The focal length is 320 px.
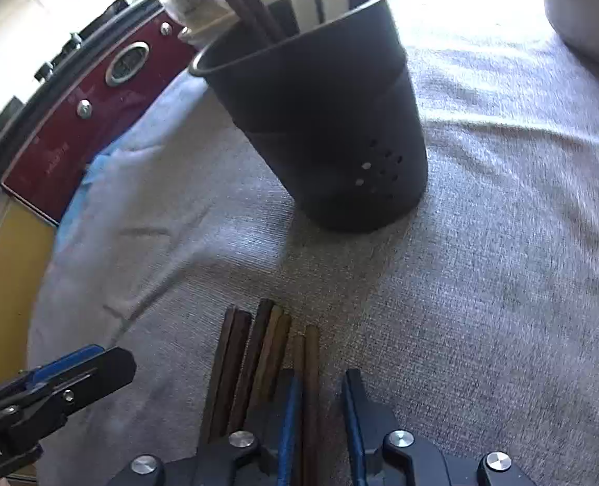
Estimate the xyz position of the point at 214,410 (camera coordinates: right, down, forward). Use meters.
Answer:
(-0.042, 0.078, 0.134)

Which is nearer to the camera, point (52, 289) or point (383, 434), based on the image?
point (383, 434)

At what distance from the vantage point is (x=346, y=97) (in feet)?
0.32

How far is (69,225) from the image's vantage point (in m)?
0.36

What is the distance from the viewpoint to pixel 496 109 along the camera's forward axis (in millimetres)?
164

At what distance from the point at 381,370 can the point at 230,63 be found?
4.91 inches

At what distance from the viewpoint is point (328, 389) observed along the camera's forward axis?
0.408 ft

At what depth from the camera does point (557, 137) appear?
0.14m

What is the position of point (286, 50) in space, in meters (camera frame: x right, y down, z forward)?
(-0.004, -0.055, 0.079)

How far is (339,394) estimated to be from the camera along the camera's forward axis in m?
0.12

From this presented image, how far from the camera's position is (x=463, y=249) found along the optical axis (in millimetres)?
131

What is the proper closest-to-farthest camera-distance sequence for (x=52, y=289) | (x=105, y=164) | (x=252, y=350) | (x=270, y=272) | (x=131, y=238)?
(x=252, y=350), (x=270, y=272), (x=131, y=238), (x=52, y=289), (x=105, y=164)

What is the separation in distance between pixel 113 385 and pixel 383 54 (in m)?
0.18

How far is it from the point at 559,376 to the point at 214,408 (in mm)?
154

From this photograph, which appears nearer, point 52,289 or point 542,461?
point 542,461

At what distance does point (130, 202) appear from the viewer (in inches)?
11.52

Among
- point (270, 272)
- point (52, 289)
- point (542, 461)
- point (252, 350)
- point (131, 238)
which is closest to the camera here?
point (542, 461)

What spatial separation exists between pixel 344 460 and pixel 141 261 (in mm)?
204

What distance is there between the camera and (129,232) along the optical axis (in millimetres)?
264

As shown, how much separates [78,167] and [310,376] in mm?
495

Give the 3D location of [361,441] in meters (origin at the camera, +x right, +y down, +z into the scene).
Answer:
(0.016, 0.053, 0.073)

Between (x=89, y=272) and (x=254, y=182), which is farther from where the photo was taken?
(x=89, y=272)

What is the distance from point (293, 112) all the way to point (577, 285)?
13.4cm
